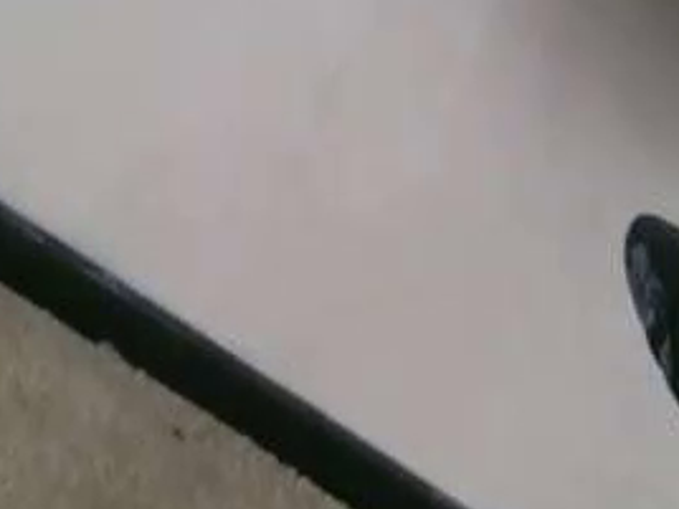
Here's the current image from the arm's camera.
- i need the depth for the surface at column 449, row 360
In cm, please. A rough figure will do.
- 63 cm.
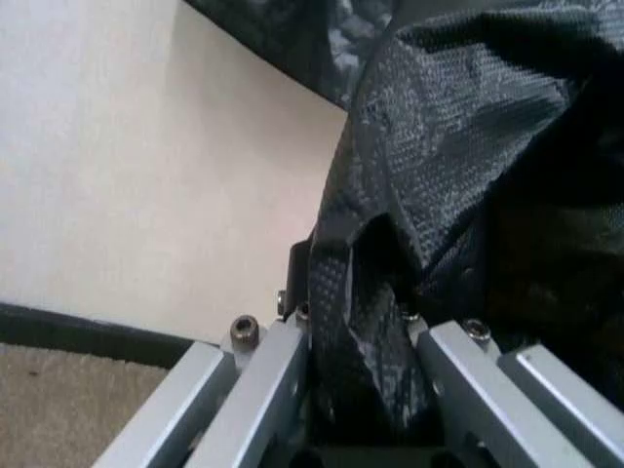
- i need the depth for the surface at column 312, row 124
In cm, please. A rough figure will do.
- 38 cm.
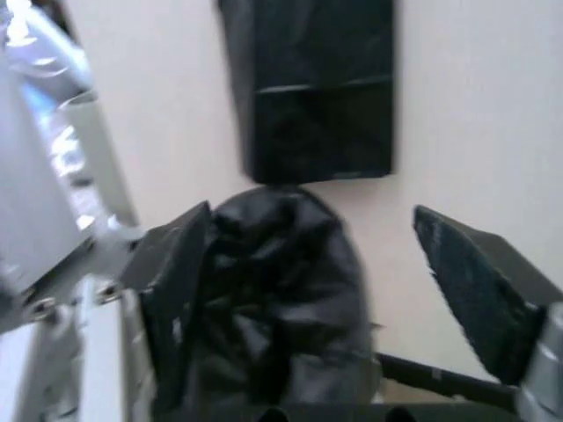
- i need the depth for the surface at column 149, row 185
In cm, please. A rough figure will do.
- 69 cm.
